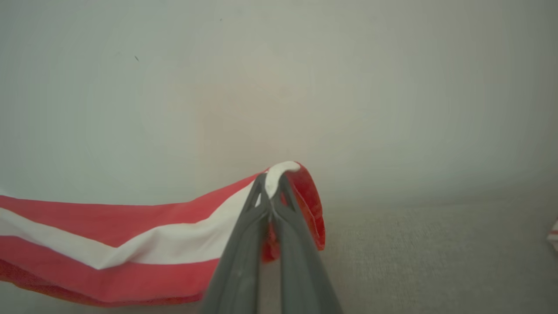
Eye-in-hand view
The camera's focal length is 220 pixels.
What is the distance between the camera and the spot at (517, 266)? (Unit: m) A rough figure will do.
0.15 meters.
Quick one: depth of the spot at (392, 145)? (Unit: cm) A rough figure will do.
33 centimeters.
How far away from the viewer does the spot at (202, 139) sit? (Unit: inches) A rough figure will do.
16 inches.
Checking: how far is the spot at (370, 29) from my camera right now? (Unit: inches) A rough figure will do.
10 inches.
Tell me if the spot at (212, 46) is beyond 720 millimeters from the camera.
No.
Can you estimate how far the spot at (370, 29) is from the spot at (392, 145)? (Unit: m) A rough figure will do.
0.16 meters.
